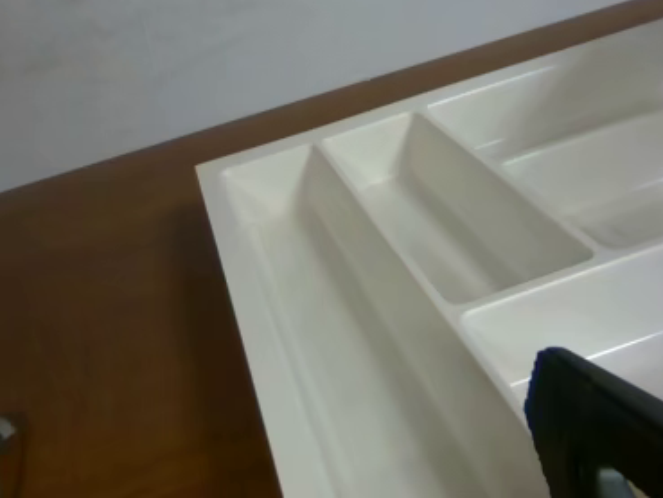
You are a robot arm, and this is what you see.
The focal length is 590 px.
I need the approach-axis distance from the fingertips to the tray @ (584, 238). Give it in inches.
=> 6.8 inches
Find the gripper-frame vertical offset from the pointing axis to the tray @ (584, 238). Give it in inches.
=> Down 3.2 inches
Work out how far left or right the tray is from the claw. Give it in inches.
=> Right 6.4 inches
